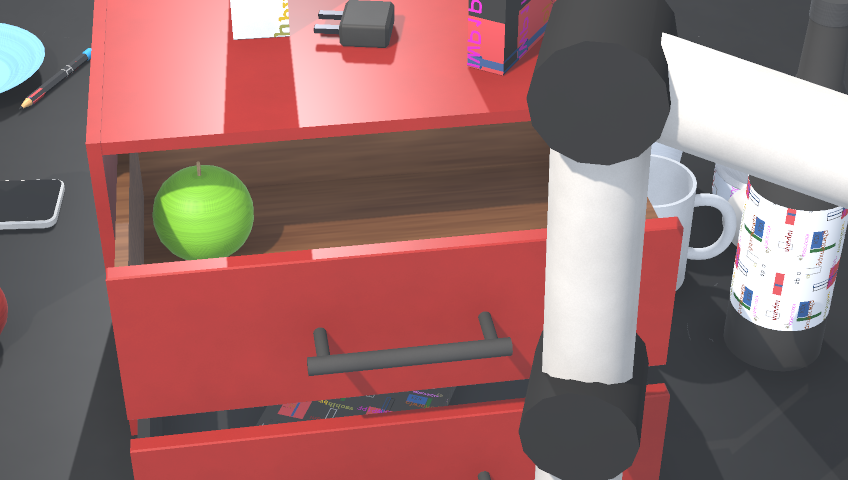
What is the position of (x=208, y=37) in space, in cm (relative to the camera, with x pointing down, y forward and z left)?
(-14.4, 103.0, 15.4)

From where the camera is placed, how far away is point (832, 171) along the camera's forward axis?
0.64m

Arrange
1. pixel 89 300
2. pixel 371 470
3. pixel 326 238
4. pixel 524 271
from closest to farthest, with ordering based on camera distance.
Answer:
pixel 524 271
pixel 371 470
pixel 326 238
pixel 89 300

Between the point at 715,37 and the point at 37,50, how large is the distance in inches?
28.31

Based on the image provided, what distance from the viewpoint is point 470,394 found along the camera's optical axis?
1.08 m

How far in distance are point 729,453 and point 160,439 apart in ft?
1.36

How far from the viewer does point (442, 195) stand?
3.532ft

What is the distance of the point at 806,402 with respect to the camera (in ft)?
3.57

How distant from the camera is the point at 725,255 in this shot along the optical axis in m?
1.24

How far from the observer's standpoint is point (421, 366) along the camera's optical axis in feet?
2.92

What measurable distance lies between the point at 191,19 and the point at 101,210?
0.604 feet

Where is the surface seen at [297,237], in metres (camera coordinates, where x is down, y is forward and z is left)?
(-0.002, 1.032, 0.090)

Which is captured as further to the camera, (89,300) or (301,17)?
(89,300)

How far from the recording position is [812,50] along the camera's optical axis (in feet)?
3.24

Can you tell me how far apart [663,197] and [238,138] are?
431mm

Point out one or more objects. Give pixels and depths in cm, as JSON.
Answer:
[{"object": "bottle", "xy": [790, 236], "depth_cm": 104.5}, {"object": "charger", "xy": [360, 23], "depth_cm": 100.9}]

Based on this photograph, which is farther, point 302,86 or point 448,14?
point 448,14

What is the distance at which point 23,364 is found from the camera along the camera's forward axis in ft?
3.68
